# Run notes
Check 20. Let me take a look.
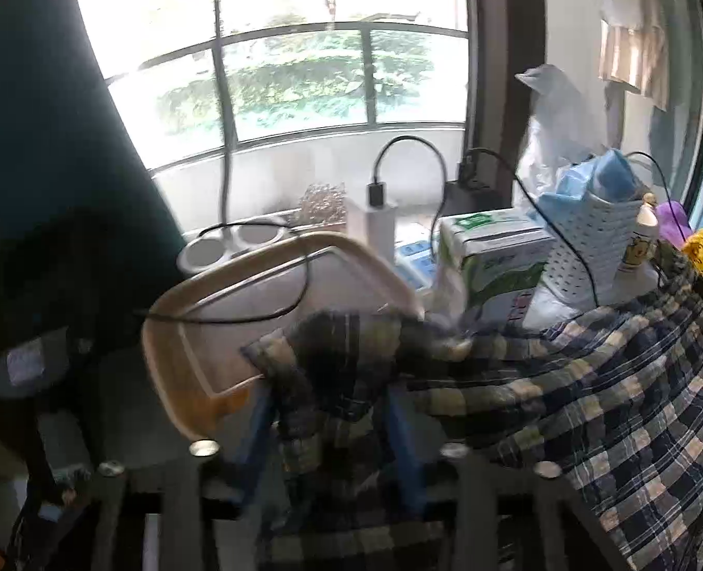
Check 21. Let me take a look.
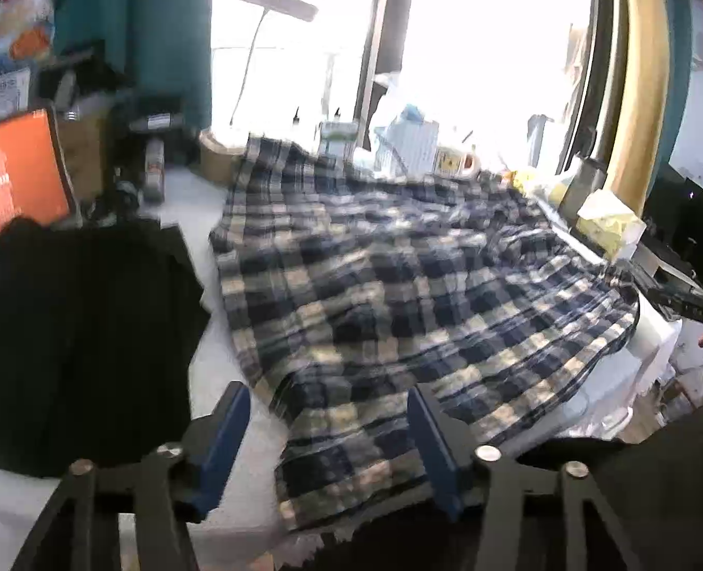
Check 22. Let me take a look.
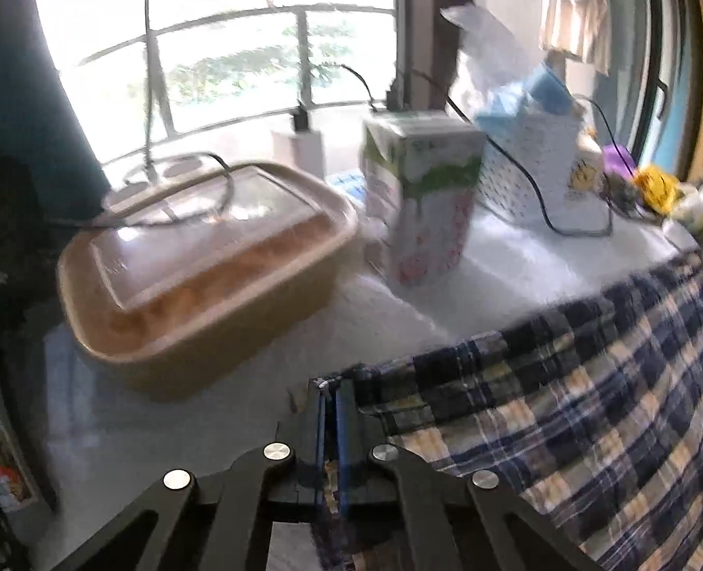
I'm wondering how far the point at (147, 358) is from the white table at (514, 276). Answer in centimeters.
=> About 24.3 cm apart.
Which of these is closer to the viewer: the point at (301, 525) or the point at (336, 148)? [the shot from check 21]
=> The point at (301, 525) sits closer.
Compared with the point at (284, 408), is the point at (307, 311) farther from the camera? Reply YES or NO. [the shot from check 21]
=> YES
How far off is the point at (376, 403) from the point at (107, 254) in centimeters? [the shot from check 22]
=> Around 15.6 cm, point to point.
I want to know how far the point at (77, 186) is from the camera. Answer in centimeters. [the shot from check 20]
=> Looks like 13.8 cm.
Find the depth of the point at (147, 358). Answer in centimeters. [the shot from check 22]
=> Maybe 10.2 cm.
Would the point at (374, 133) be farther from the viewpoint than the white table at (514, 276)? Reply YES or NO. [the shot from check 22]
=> NO
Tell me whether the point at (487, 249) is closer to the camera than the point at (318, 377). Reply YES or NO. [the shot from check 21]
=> NO
